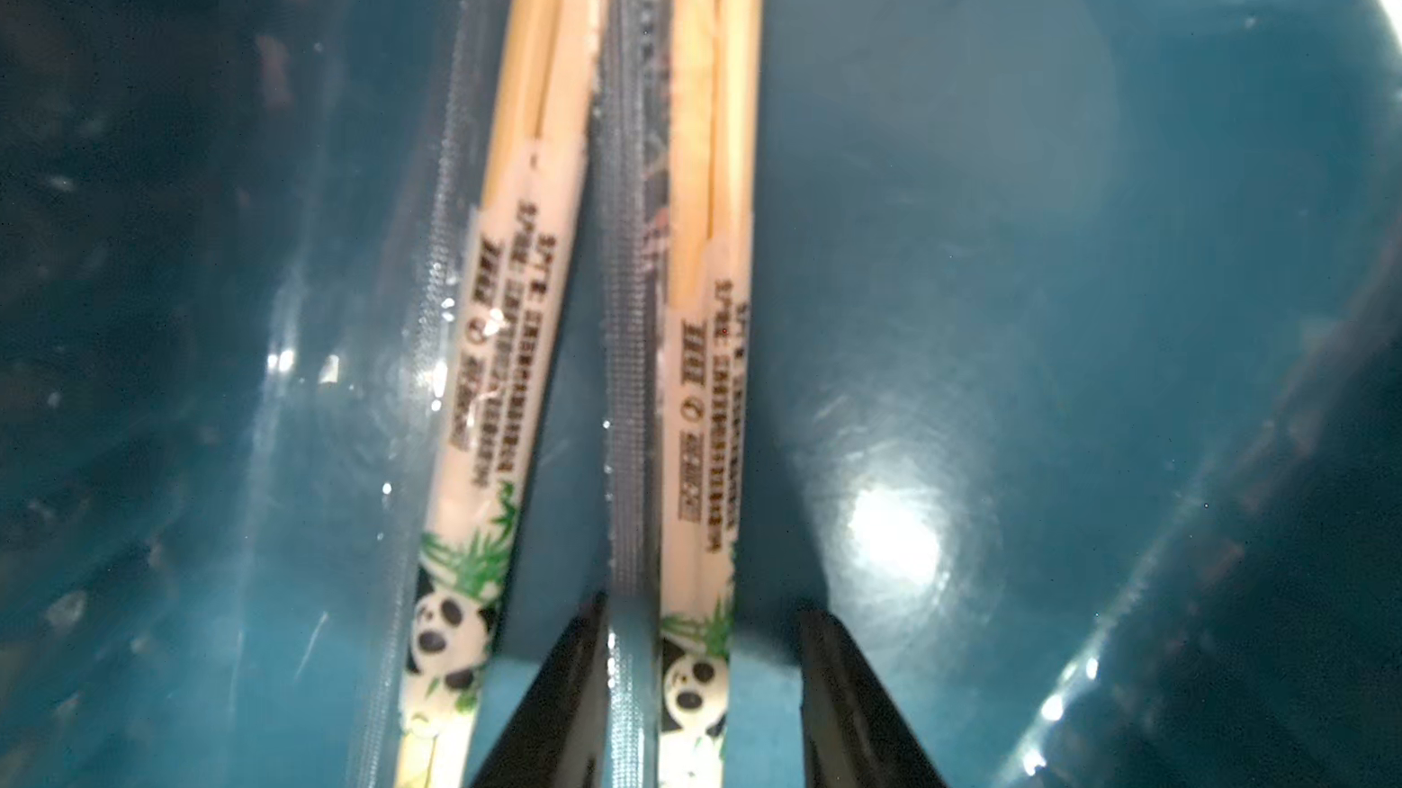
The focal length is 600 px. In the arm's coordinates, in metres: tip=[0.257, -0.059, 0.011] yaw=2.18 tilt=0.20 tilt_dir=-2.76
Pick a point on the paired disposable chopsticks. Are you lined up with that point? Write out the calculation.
Paired disposable chopsticks: at (714, 243)
Spot straight below the gripper: (698, 649)
Error right in the picture: about 0.001 m
Error up in the picture: about 0.061 m
Picture right, in the arm's axes = (cos(yaw), sin(yaw)) = (cos(2.18), sin(2.18)) = (-0.572, 0.820)
Picture up, in the arm's axes = (-sin(yaw), cos(yaw)) = (-0.820, -0.572)
Move = error right * picture right + error up * picture up = 0.001 * (-0.572, 0.820) + 0.061 * (-0.820, -0.572) = (-0.051, -0.034) m
Target = tip + move = (0.257, -0.059) + (-0.051, -0.034) = (0.206, -0.093) m
Distance to move = sqrt((-0.051)^2 + (-0.034)^2) = 0.061 m
Lined up (within 0.02 m)? 0.061 >= 0.02, so no
